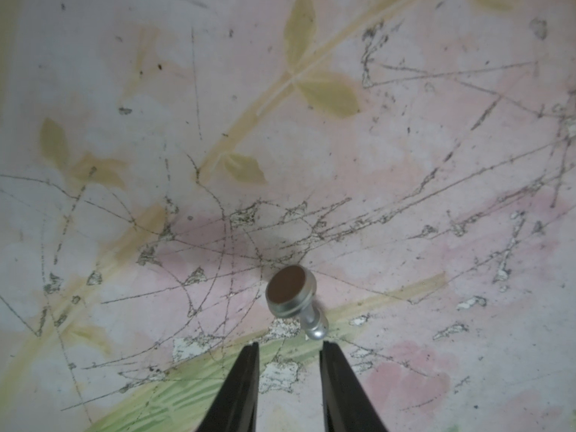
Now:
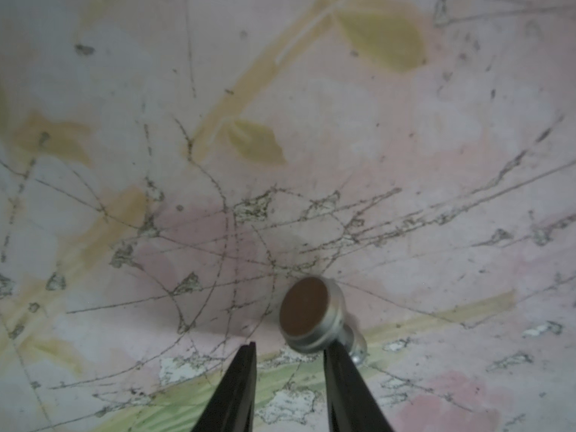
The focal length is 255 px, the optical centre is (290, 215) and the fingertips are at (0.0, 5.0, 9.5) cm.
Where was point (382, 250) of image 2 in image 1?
[341, 244]
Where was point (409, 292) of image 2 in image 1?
[365, 276]
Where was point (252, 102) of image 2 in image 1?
[241, 141]
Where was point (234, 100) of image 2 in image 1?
[228, 140]
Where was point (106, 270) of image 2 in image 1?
[133, 267]
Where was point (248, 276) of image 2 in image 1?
[242, 268]
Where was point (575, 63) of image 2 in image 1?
[461, 108]
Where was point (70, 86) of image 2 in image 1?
[113, 135]
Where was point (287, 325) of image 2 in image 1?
[271, 301]
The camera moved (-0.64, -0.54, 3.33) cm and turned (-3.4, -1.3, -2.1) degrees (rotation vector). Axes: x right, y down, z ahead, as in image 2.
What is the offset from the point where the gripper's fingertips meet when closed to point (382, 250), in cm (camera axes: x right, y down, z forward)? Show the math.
Match in image 1: (341, 244)
Lens distortion: small
Without the rotation = (341, 244) rotated by (3.4, 1.3, 2.1) degrees = (346, 231)
Shift in x = 346 − 382 = -36 px
Pixels from centre = 346 − 290 = 56 px
Depth = (focal length × move right − pixels from centre × move ahead) / shift = (255 × (-0.64) − 56 × 3.33) / (-36) = (-163.2 − 186.48) / (-36) = -349.68 / (-36) = 9.7 cm
Right of the camera = (x − centre x) × depth / focal length = (382 − 290) × 9.7 / 255 = 3.5 cm
Down from the camera = (y − centre y) × depth / focal length = (250 − 215) × 9.7 / 255 = 1.3 cm
From the fingertips = (right, down, depth) − fingertips = (3.5, 1.3, 9.7) − (0.0, 5.0, 9.5) = (3.5, -3.7, 0.2) cm
Would the fingertips close on that exact spot? no
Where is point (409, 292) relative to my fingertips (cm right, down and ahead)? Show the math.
Match in image 1: (365, 276)
Lens distortion: small
Without the rotation = (365, 276) rotated by (3.4, 1.3, 2.1) degrees = (368, 263)
Shift in x = 368 − 409 = -41 px
Pixels from centre = 368 − 290 = 78 px
Depth = (focal length × move right − pixels from centre × move ahead) / shift = (255 × (-0.64) − 78 × 3.33) / (-41) = (-163.2 − 259.74) / (-41) = -422.94 / (-41) = 10.3 cm
Right of the camera ≈ 4.8 cm
Down from the camera ≈ 2.9 cm
From the fingertips = (right, down, depth) − fingertips = (4.8, 2.9, 10.3) − (0.0, 5.0, 9.5) = (4.8, -2.1, 0.8) cm
Would the fingertips close on that exact spot? no
